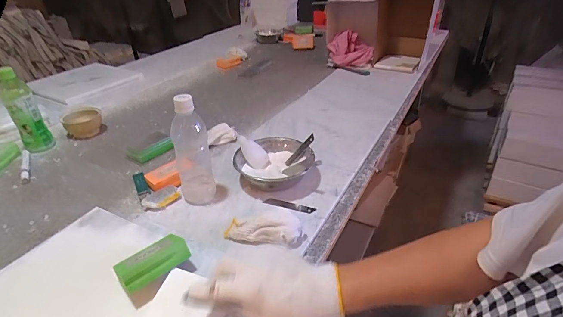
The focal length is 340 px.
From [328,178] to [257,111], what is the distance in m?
0.400

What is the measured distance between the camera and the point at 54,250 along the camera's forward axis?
0.535 m

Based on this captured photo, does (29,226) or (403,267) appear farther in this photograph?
(29,226)

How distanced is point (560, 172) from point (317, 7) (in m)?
1.432

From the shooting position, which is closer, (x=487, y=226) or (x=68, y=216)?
(x=487, y=226)

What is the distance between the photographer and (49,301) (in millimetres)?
462

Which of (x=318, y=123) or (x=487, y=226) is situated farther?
(x=318, y=123)

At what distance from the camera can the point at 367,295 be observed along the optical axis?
362mm

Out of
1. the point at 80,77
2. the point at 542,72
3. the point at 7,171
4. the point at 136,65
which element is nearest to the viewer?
the point at 7,171

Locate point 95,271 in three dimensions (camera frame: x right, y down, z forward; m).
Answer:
(-0.279, 0.169, 0.508)

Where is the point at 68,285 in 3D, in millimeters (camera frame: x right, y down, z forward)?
(-306, 183, 485)

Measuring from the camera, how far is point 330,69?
1.287m

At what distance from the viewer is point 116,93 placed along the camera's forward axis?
113.8 centimetres

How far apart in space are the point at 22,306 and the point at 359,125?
0.768 metres

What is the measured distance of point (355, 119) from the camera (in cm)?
92.1

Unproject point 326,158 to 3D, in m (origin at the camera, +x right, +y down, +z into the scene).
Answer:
(0.103, 0.000, 0.764)

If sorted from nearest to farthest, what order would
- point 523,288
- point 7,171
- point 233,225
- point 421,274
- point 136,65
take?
point 523,288
point 421,274
point 233,225
point 7,171
point 136,65

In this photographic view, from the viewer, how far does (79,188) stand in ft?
2.345

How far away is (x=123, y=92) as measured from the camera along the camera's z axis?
1.149 m

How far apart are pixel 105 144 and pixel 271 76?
2.148ft

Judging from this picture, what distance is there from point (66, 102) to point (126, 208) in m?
0.627

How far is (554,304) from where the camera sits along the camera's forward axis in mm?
183

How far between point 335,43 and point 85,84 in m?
0.909
